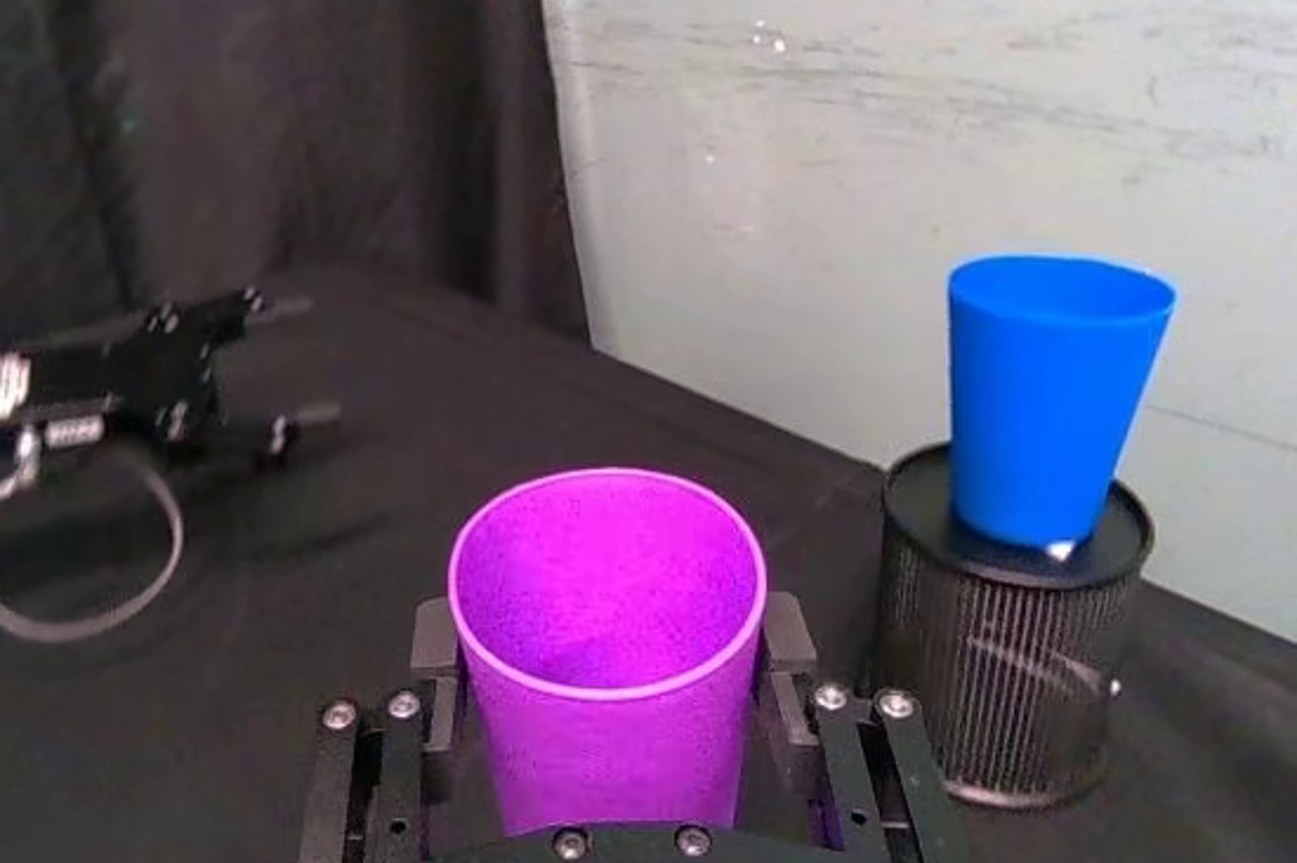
I'm trying to tell which is farther from the camera, the blue cup at (1052, 333) or the purple cup at (607, 588).
a: the purple cup
b: the blue cup
b
If you measured the blue cup at (1052, 333) with a tape, what would you get along its longest side?
a: 0.09 m
b: 0.34 m
c: 0.18 m
a
